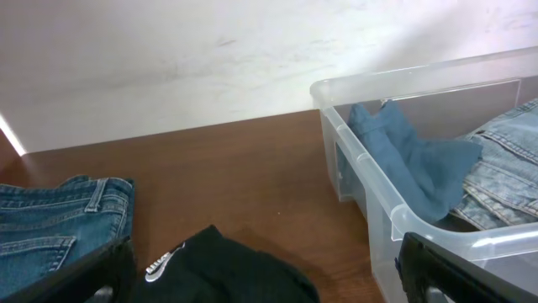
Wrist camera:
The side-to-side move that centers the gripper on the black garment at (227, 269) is 37 millimetres left.
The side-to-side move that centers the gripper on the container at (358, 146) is 69 millimetres right.
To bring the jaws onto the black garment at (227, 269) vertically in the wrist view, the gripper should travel 127 millimetres down.
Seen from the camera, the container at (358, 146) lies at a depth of 212 millimetres.
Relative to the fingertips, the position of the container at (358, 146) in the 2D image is higher.
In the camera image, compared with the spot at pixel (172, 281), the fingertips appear higher.
